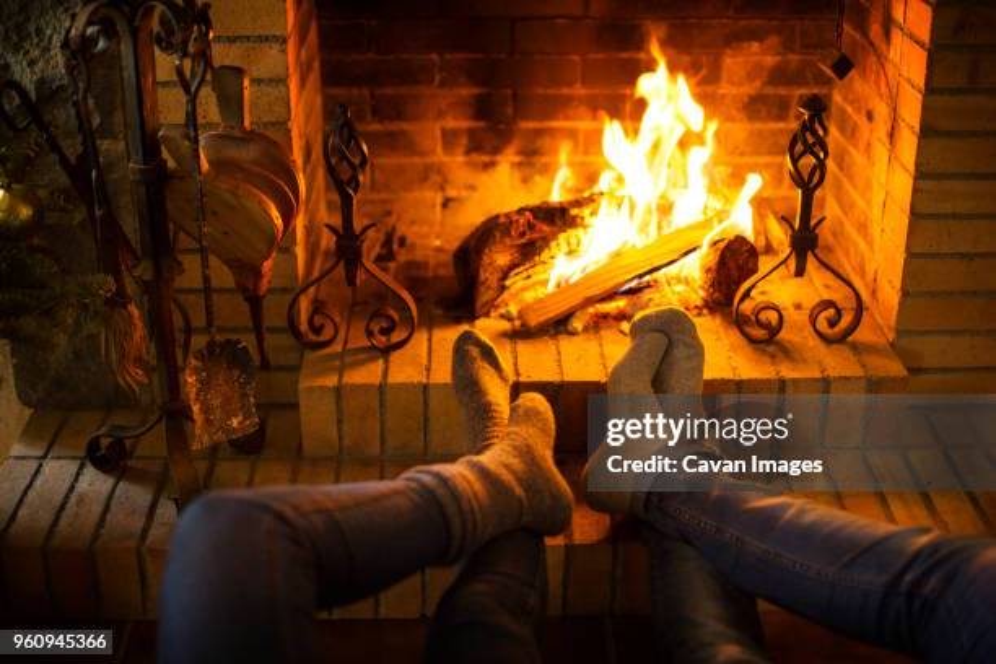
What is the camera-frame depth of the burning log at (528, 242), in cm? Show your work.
Edge pixels: (470, 314), (598, 193)
Real size across the line of sight: about 32.8 cm
Size in the image = sqrt((598 - 470)^2 + (314 - 193)^2) = 176 px
Focal length: about 1300 px
Depth = focal length * real size / size in the image = 1300 * 32.8 / 176 = 242.3 cm
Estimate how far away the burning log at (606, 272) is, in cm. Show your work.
Edge pixels: (517, 325), (716, 222)
Real size across the line of sight: about 40.3 cm
Size in the image = sqrt((716 - 517)^2 + (325 - 222)^2) = 224 px
Depth = focal length * real size / size in the image = 1300 * 40.3 / 224 = 233.9 cm
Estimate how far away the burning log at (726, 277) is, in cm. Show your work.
Edge pixels: (729, 236), (729, 307)
Real size across the line of sight: about 13.1 cm
Size in the image = 307 - 236 = 71 px
Depth = focal length * real size / size in the image = 1300 * 13.1 / 71 = 239.9 cm
